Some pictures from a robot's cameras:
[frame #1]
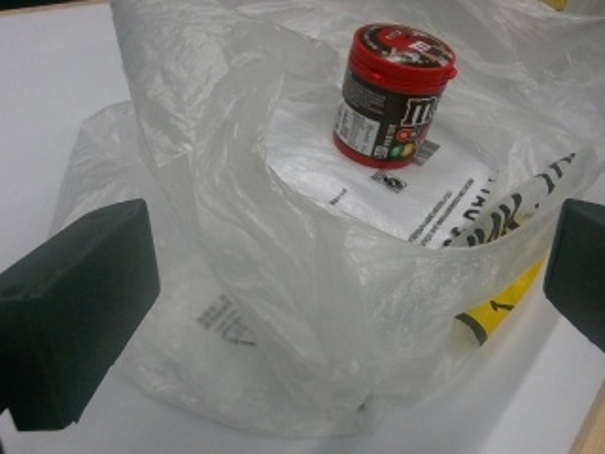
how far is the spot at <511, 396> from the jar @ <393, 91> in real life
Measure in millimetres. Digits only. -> 173
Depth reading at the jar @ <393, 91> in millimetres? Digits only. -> 241
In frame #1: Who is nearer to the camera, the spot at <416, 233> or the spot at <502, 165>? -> spot at <416, 233>
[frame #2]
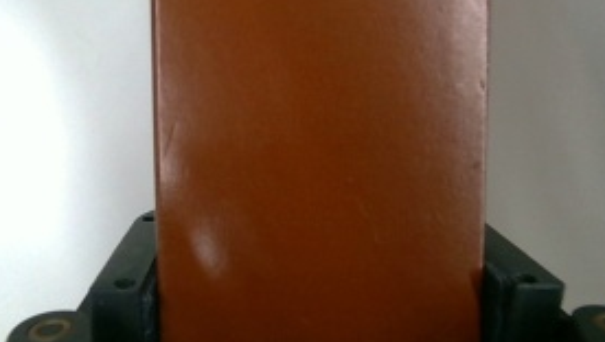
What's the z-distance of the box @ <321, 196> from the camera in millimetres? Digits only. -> 70
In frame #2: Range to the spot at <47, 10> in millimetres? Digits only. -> 138
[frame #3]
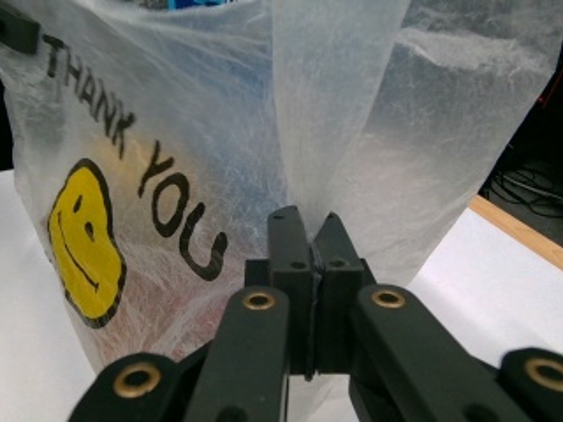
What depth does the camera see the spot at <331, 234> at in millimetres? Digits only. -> 94
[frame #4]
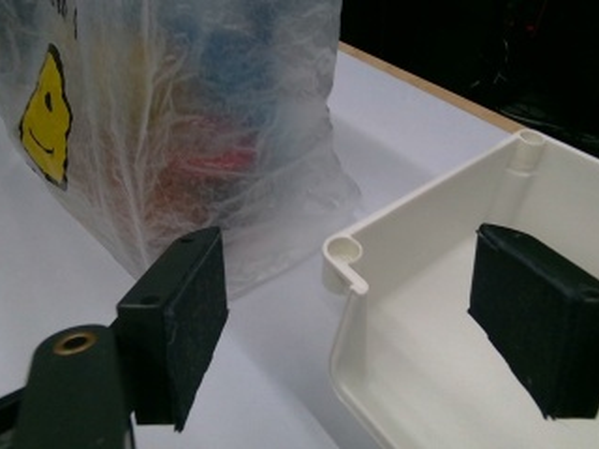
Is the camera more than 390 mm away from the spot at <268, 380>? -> No
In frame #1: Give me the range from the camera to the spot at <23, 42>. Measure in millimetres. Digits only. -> 350
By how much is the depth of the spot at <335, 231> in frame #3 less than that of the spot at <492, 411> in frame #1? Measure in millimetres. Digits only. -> 79
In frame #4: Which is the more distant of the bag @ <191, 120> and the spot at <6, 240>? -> spot at <6, 240>
